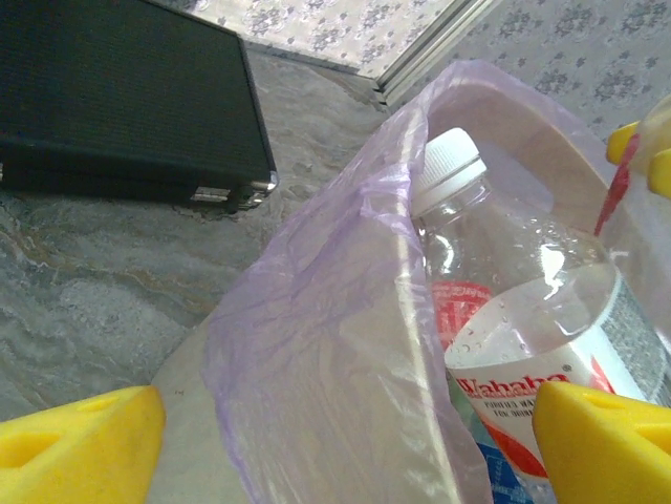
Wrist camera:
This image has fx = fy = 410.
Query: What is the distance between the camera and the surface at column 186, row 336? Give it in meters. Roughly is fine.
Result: 0.35 m
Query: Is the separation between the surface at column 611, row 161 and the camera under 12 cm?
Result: nope
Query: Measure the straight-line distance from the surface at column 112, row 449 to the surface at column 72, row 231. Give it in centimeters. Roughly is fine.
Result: 32 cm
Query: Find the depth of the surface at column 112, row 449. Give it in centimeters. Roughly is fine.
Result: 7 cm
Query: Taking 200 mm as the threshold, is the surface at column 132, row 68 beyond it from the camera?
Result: yep
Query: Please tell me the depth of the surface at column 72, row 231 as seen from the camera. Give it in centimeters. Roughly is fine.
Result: 33 cm
